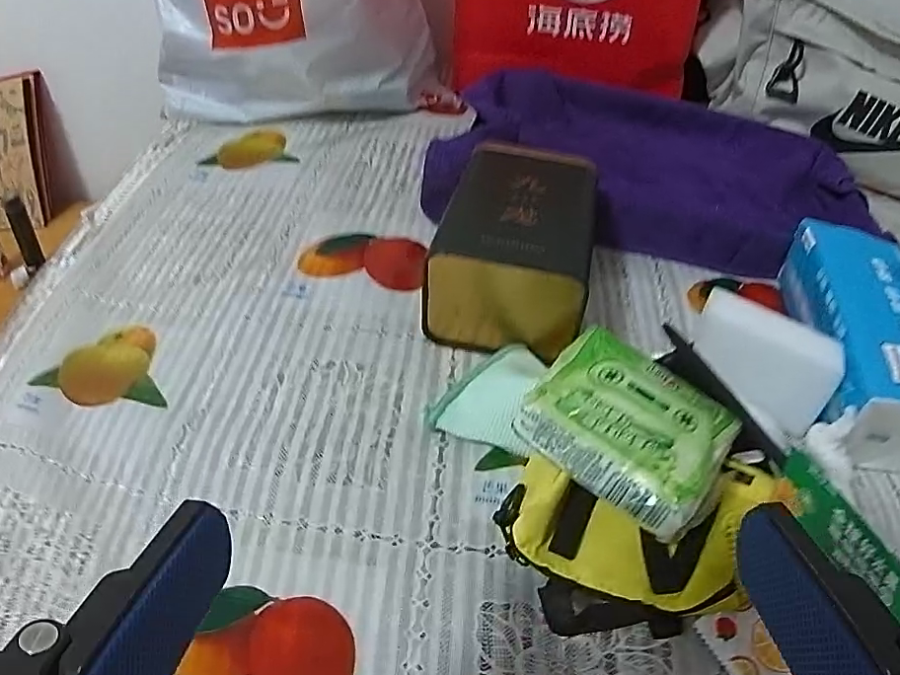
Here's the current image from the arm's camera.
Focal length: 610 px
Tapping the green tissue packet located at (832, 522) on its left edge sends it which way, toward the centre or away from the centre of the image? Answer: away from the centre
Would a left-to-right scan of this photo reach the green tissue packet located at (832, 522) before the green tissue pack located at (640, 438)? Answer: no
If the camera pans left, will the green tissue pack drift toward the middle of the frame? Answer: no
